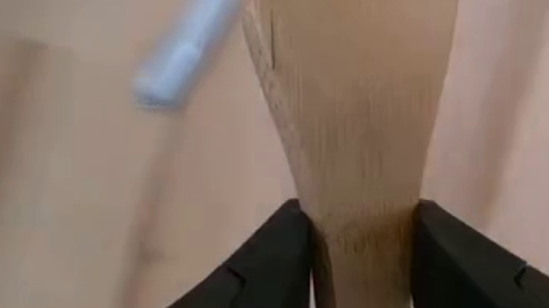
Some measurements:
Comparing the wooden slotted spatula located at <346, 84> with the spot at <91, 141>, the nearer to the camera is the wooden slotted spatula located at <346, 84>.
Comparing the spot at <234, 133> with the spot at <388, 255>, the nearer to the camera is the spot at <388, 255>.
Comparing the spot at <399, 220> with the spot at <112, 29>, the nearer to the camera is the spot at <399, 220>.
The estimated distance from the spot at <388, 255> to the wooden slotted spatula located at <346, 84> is 3.5 centimeters.
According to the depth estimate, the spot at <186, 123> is 22.9 centimeters from the camera.
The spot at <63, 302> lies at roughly 23.8 centimeters from the camera.
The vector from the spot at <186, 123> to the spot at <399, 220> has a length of 14.3 centimeters.
